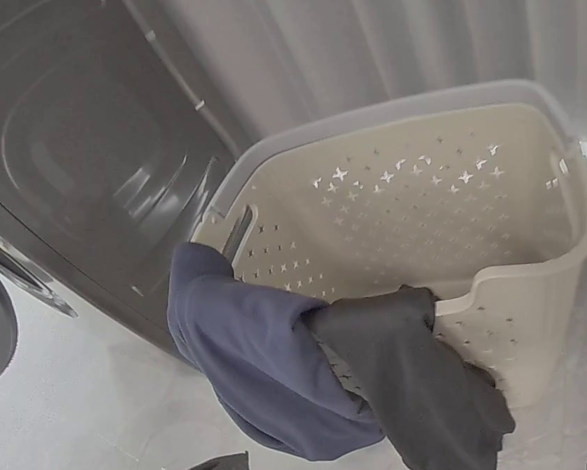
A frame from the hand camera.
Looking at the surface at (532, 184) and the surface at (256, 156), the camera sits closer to the surface at (532, 184).
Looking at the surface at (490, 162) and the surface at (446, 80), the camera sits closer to the surface at (490, 162).
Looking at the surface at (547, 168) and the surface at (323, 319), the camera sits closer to the surface at (323, 319).
